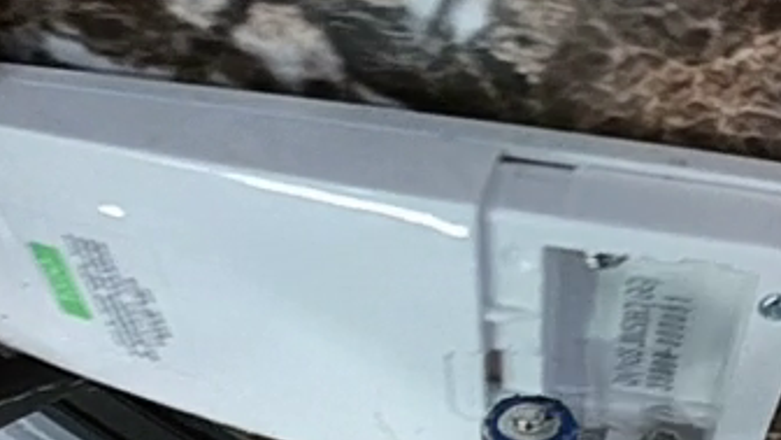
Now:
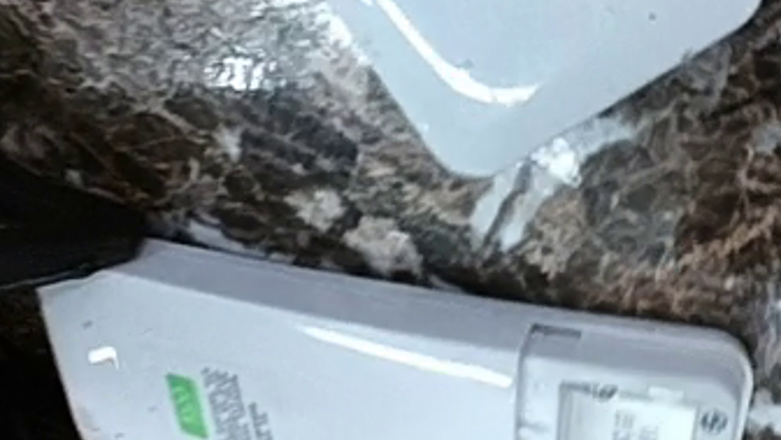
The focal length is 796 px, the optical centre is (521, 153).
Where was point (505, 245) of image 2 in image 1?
[461, 35]
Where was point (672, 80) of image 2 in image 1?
out of view
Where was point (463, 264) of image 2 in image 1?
[401, 66]
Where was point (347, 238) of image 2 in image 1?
[236, 38]
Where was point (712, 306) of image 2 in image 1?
[780, 126]
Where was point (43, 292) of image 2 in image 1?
out of view
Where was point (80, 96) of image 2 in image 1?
out of view
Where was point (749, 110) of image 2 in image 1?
out of view
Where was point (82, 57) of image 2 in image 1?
out of view
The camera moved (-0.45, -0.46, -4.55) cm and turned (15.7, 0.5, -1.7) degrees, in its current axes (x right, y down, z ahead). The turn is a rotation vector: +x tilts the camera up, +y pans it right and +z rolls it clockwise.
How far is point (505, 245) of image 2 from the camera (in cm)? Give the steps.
Match in image 1: (461, 35)
Lens distortion: small
Corrected for the turn = (461, 35) rotated by (-15.7, -0.5, 1.7) degrees = (454, 253)
Shift in x = 454 - 505 = -51 px
Pixels from centre = 454 - 521 = -67 px
Depth = (focal length · move right - pixels from centre · move ahead) / shift = (796 · (-0.45) - (-67) · (-4.55)) / (-51) = (-358.2 - 304.85) / (-51) = -663.05 / (-51) = 13.0 cm
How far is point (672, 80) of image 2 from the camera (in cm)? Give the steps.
Match in image 1: out of view, so can't triangulate
Depth by eye ≈ 11.3 cm
